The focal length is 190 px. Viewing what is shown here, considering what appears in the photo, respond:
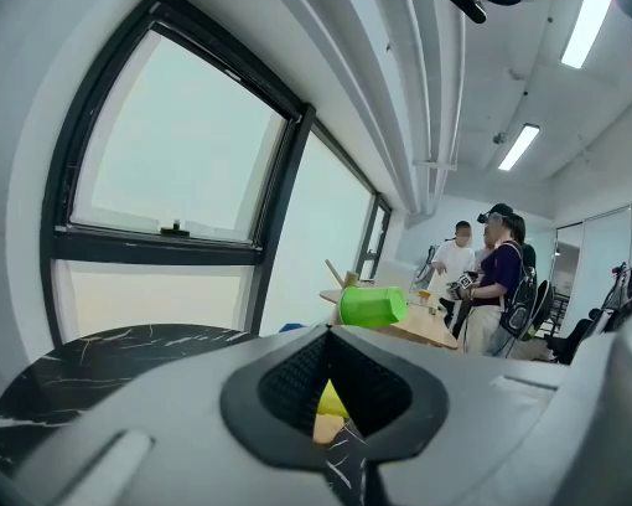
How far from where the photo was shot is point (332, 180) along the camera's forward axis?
1510 millimetres

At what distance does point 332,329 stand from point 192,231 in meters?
0.845

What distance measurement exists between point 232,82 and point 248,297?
1088 mm

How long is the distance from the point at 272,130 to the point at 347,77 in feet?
1.589

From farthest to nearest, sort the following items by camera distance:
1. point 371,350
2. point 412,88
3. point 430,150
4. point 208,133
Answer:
point 430,150 > point 412,88 > point 208,133 > point 371,350

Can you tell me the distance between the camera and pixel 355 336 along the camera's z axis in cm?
9.7

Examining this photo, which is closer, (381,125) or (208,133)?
(208,133)

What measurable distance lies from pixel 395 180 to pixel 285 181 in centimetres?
154.5

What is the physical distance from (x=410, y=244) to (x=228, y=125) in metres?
3.866

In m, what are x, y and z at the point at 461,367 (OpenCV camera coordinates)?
(0.056, 0.046, 0.056)

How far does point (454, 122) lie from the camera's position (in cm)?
86.6

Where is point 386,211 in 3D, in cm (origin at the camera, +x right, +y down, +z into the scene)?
(120.7, -71.0, 302.6)

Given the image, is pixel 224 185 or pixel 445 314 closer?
pixel 224 185

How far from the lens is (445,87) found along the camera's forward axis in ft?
2.097

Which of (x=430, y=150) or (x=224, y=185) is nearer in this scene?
(x=224, y=185)

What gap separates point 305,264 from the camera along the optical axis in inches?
59.83

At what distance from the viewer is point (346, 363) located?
9.2cm

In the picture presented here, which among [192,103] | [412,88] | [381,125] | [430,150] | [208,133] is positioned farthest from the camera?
[430,150]

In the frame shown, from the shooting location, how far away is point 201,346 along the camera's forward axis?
1.518ft

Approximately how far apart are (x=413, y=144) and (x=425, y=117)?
38.9 cm

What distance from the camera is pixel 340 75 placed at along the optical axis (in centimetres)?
63.9

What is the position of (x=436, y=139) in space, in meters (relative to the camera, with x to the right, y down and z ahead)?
(1.053, -0.981, 1.266)

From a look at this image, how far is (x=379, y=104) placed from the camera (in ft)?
3.309
